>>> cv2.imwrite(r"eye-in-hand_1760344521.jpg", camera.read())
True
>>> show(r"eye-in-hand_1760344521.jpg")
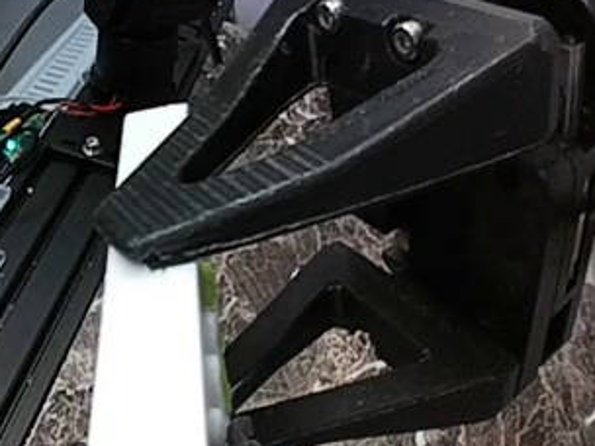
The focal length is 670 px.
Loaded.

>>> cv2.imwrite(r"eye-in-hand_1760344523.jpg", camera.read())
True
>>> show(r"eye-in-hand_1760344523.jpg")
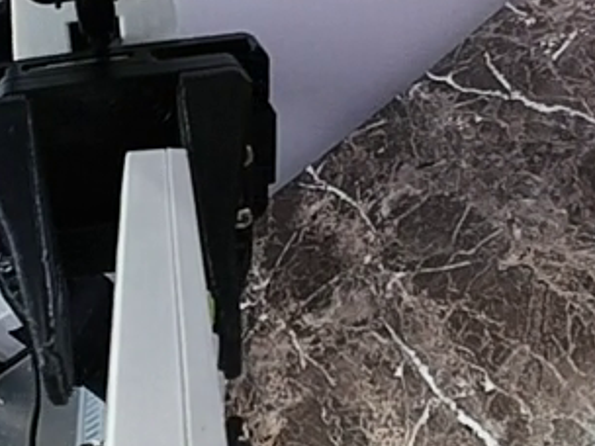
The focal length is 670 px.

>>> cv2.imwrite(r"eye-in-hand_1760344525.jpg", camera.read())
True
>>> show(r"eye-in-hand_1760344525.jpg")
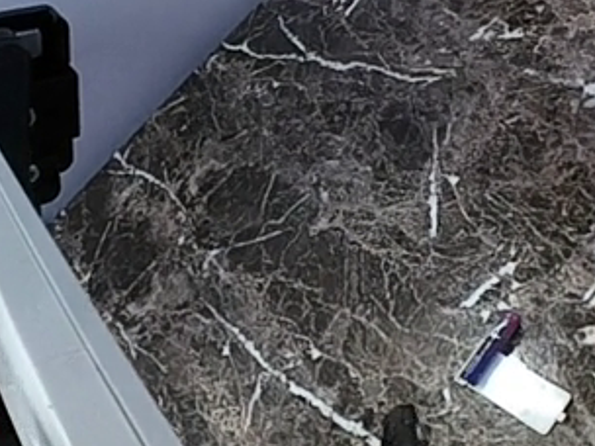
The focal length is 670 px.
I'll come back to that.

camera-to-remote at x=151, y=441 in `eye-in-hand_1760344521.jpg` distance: 7.8 cm
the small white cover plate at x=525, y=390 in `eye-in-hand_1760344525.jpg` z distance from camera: 32.8 cm
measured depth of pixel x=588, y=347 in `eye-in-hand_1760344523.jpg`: 37.7 cm
